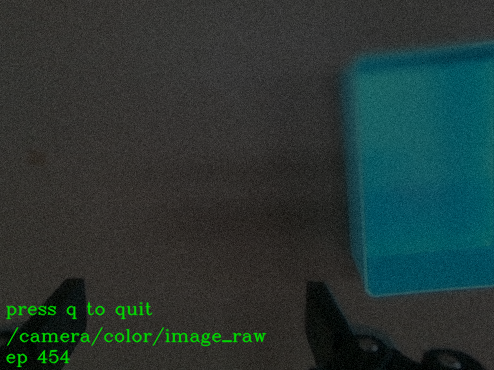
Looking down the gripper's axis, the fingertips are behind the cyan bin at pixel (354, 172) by 35.1 cm.
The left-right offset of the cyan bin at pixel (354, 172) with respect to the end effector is 19.3 cm to the right.
